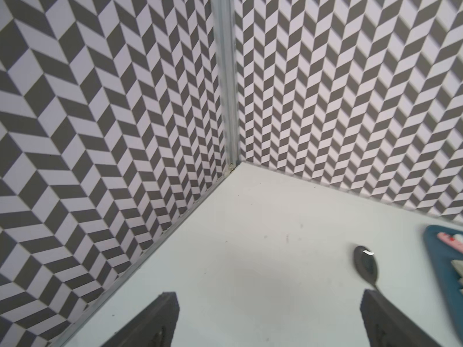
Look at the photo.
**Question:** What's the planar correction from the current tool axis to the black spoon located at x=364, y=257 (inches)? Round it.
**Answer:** Shift 7 inches right and 6 inches down.

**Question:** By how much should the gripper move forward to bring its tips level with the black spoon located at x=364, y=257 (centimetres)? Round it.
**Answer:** 17 centimetres forward.

